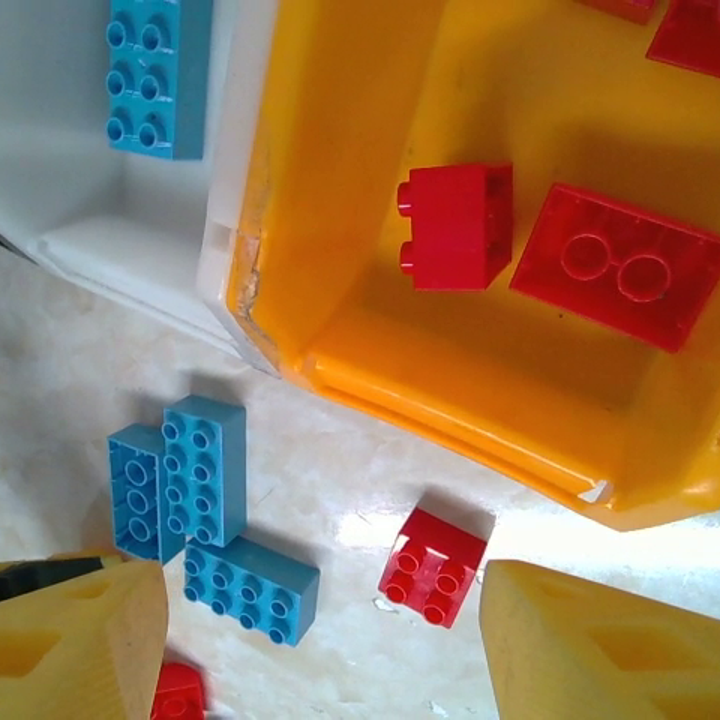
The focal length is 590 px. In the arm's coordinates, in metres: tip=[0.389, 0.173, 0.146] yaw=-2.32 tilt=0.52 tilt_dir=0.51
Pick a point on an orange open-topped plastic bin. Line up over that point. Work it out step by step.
Orange open-topped plastic bin: at (384, 89)
Where the gripper would land: (476, 402)
Error right in the picture ≈ -0.036 m
Error up in the picture ≈ 0.088 m
Picture right, in the arm's axes = (cos(yaw), sin(yaw)) = (cos(-2.32), sin(-2.32)) = (-0.681, -0.732)
Picture up, in the arm's axes = (-sin(yaw), cos(yaw)) = (0.732, -0.681)
Move = error right × picture right + error up × picture up = -0.036 × (-0.681, -0.732) + 0.088 × (0.732, -0.681) = (0.089, -0.034) m
Target = tip + move = (0.389, 0.173) + (0.089, -0.034) = (0.478, 0.139) m
Distance to move = √(0.089² + (-0.034)²) = 0.095 m
Lined up to begin with (within 0.02 m)? 0.095 ≥ 0.02, so no
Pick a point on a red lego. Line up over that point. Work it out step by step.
Red lego: at (458, 206)
Where the gripper would land: (476, 402)
Error right in the picture ≈ -0.007 m
Error up in the picture ≈ 0.056 m
Picture right, in the arm's axes = (cos(yaw), sin(yaw)) = (cos(-2.32), sin(-2.32)) = (-0.681, -0.732)
Picture up, in the arm's axes = (-sin(yaw), cos(yaw)) = (0.732, -0.681)
Move = error right × picture right + error up × picture up = -0.007 × (-0.681, -0.732) + 0.056 × (0.732, -0.681) = (0.046, -0.033) m
Target = tip + move = (0.389, 0.173) + (0.046, -0.033) = (0.435, 0.140) m
Distance to move = √(0.046² + (-0.033)²) = 0.057 m
Lined up to begin with (within 0.02 m)? 0.057 ≥ 0.02, so no
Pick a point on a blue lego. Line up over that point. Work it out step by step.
Blue lego: at (158, 38)
Where the gripper would land: (476, 402)
Error right in the picture ≈ -0.123 m
Error up in the picture ≈ 0.112 m
Picture right, in the arm's axes = (cos(yaw), sin(yaw)) = (cos(-2.32), sin(-2.32)) = (-0.681, -0.732)
Picture up, in the arm's axes = (-sin(yaw), cos(yaw)) = (0.732, -0.681)
Move = error right × picture right + error up × picture up = -0.123 × (-0.681, -0.732) + 0.112 × (0.732, -0.681) = (0.166, 0.014) m
Target = tip + move = (0.389, 0.173) + (0.166, 0.014) = (0.555, 0.187) m
Distance to move = √(0.166² + 0.014²) = 0.167 m
Lined up to begin with (within 0.02 m)? 0.167 ≥ 0.02, so no
